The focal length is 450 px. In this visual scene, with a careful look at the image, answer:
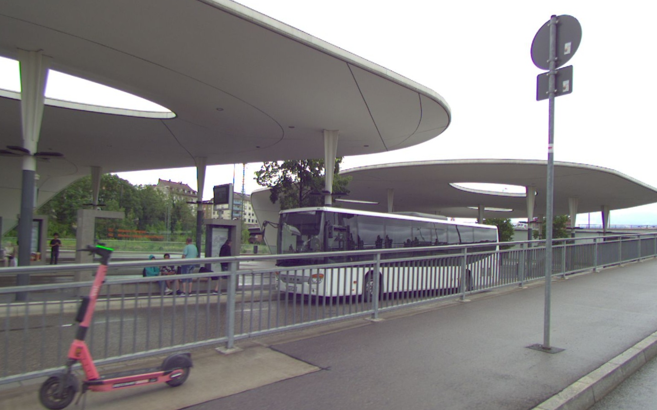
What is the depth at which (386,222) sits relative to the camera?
1639 centimetres

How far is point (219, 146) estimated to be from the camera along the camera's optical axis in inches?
948

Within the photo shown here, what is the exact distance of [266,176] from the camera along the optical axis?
110 ft

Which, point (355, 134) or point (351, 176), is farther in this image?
point (351, 176)

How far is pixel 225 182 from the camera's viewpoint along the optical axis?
52.9 feet

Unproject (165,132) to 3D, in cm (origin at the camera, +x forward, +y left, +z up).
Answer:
(2252, 830, 354)

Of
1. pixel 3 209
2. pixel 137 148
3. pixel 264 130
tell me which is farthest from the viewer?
pixel 3 209

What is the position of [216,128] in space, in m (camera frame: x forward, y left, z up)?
(21.16, 5.33, 3.50)

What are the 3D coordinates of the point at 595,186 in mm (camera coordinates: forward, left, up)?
(36718, -20924, 1401)

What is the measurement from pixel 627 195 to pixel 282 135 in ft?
119

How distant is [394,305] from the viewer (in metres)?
14.0

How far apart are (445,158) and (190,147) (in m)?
16.8

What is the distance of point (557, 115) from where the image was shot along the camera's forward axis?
17.6 ft

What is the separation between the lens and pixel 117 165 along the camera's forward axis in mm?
31297

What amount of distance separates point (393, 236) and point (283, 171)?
14.2m

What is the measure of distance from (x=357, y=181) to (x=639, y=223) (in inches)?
2561

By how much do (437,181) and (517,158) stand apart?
255 inches

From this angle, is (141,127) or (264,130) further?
(141,127)

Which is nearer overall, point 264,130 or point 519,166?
point 264,130

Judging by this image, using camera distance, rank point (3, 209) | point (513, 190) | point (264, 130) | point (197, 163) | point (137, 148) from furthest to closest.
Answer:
1. point (513, 190)
2. point (3, 209)
3. point (197, 163)
4. point (137, 148)
5. point (264, 130)

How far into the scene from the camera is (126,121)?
21335 millimetres

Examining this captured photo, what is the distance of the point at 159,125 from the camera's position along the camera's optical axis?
21.9 meters

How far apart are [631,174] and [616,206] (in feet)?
61.8
